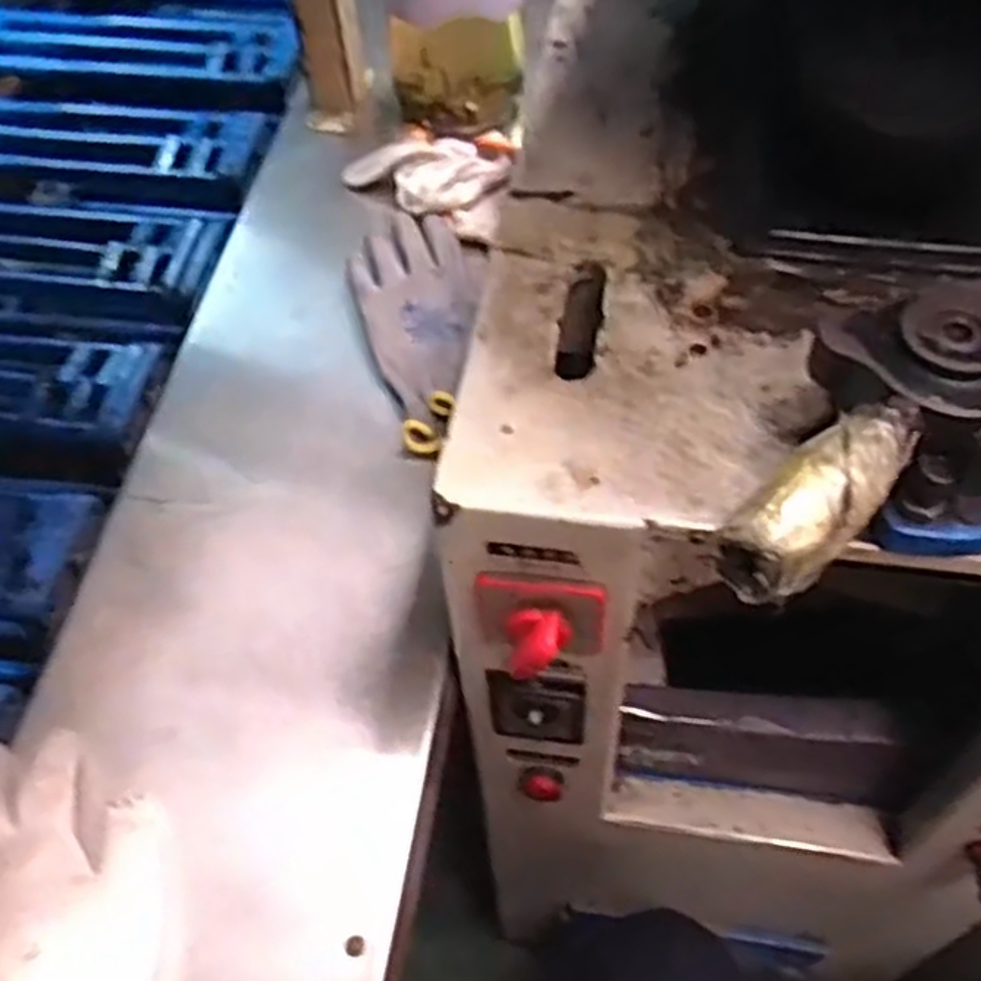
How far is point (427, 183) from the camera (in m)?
0.748
